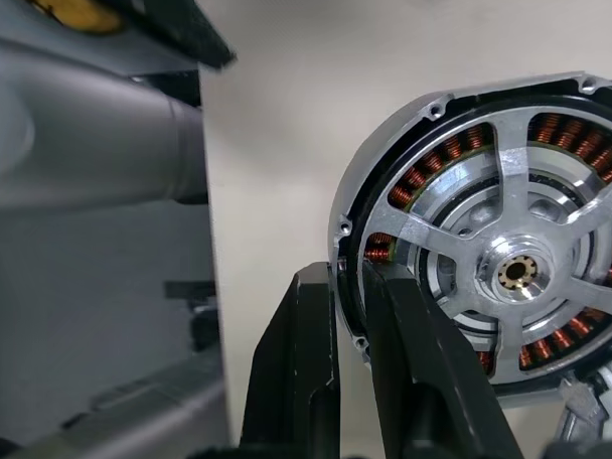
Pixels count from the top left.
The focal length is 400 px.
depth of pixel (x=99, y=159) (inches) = 9.5
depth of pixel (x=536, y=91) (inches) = 3.3
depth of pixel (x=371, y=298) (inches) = 3.4
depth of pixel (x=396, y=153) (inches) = 3.5
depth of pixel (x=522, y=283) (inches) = 3.7
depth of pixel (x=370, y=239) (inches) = 3.8
